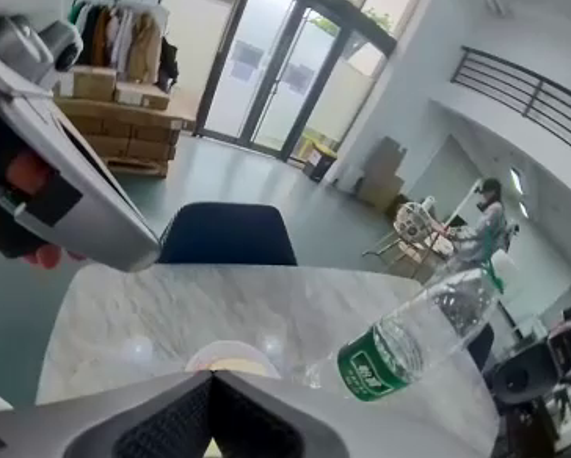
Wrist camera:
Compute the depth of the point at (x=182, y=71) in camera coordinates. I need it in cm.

Along the camera's viewing axis, the point at (x=182, y=71) is 276.4cm out.

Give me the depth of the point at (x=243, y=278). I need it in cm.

The point at (x=243, y=278) sits 46.6cm from the camera.

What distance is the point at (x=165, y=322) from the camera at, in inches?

The range from the camera to the point at (x=165, y=322) is 11.9in.

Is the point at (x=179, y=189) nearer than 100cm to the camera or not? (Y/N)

N.

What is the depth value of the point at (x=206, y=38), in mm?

From where the picture was taken, the point at (x=206, y=38) is about 2634mm away.

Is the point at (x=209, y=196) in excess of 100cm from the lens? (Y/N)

Y.

